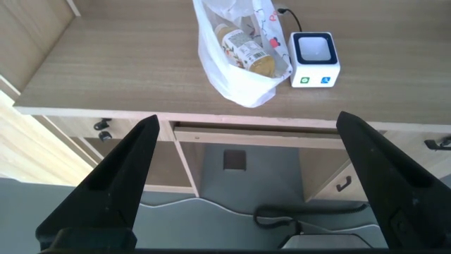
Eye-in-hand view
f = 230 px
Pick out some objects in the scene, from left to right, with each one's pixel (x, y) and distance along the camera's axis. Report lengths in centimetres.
1. bottle with gold cap: [237, 46]; 50.1 cm
2. white plastic bag: [258, 18]; 53.4 cm

